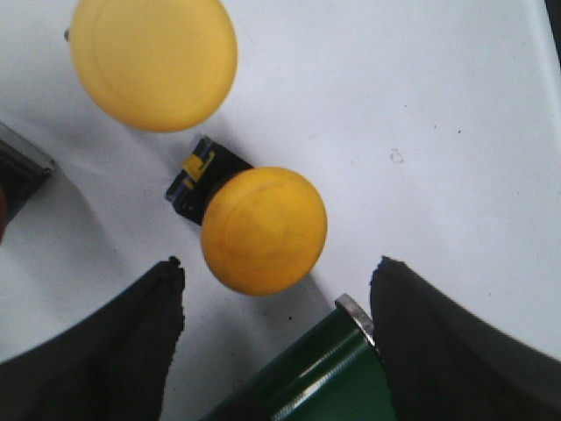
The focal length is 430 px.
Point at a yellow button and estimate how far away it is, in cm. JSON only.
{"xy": [156, 61], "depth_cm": 10.1}
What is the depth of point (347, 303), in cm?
15.7
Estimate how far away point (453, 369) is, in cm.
7.8
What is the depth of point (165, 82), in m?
0.102
